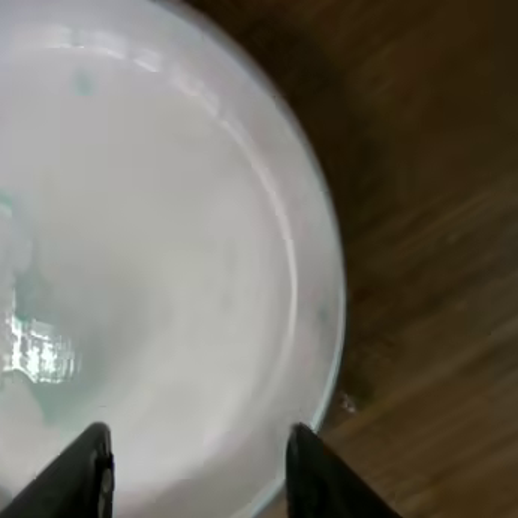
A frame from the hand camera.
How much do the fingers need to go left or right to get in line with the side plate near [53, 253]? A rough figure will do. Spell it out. fifty millimetres to the left
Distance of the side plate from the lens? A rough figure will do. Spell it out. one hundred sixty-four millimetres
